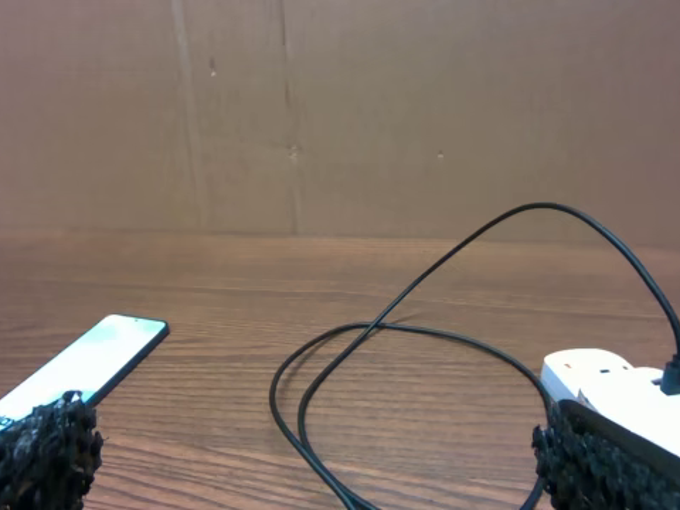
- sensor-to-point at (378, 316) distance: 44.3 cm.
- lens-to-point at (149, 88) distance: 61.2 cm.
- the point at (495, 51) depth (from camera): 53.1 cm.
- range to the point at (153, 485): 29.4 cm.
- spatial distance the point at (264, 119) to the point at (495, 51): 29.4 cm.
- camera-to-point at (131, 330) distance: 43.8 cm.
